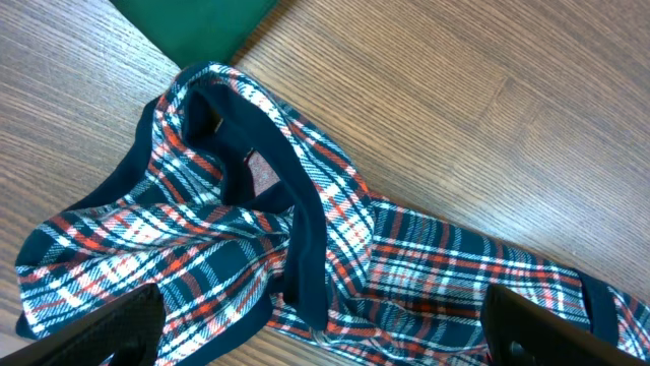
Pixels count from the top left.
[request] What's the straight distance from the surface at column 103, row 255 over to the surface at column 387, row 329 (m)? Tell me briefly.
[reply] That's roughly 0.189 m.
[request] What's the z-distance of the surface at column 59, row 165 from the camera (m)? Tell me briefly.
[reply] 0.207 m.
[request] How far does the surface at column 48, row 255 sit from the surface at column 616, row 61 (m)? Tell me briefly.
[reply] That's roughly 0.407 m.
[request] For this image, determine the depth of the surface at column 48, row 255. [m] Tell me briefly.
[reply] Close to 0.186 m.
[request] Tell me which of the surface at column 103, row 255 and the surface at column 525, row 121 sits nearer to the lens. Tell me briefly.
[reply] The surface at column 103, row 255 is closer.
[request] Estimate how far from the lens the surface at column 616, row 61 is. [m] Tell me briefly.
[reply] The depth is 0.248 m.
